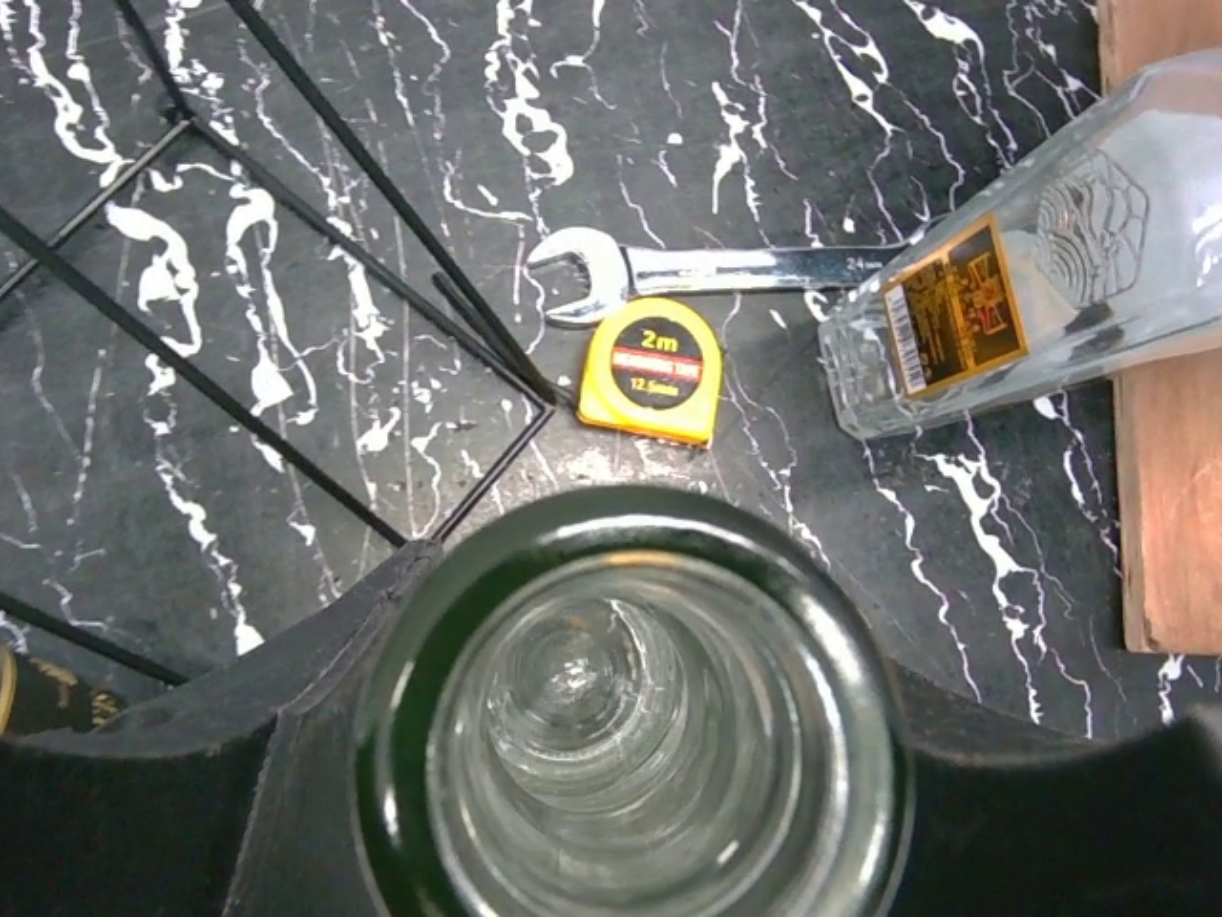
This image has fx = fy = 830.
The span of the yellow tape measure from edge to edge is 6cm.
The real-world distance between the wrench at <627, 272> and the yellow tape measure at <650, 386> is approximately 6cm.
